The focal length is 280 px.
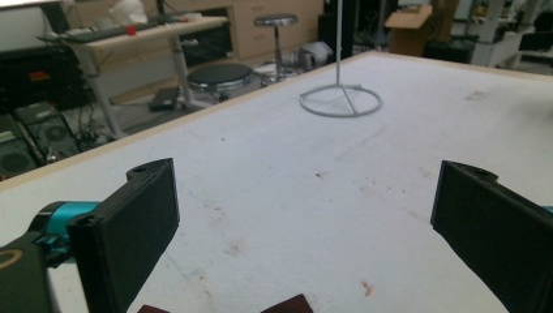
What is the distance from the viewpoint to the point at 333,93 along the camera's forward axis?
522 millimetres

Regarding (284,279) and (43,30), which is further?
(43,30)

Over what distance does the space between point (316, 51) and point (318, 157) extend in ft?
7.492

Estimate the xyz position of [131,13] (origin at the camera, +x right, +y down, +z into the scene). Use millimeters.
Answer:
(-804, -790, 1551)

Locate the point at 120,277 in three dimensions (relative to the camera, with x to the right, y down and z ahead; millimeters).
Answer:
(-34, 26, 62)

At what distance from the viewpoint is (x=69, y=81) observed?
2280mm

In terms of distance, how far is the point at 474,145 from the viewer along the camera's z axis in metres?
0.348

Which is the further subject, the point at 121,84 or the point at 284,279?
the point at 121,84

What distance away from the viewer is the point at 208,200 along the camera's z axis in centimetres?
29.6

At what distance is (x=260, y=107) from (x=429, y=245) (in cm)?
34.2

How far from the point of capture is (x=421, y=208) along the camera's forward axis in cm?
26.4

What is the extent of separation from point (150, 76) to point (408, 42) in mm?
1806

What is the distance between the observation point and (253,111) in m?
0.478

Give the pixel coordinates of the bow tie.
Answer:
(291, 305)

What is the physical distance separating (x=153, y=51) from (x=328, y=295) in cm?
237.8

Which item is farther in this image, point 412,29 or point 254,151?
point 412,29

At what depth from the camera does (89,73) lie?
1543 mm

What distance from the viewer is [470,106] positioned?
442 millimetres
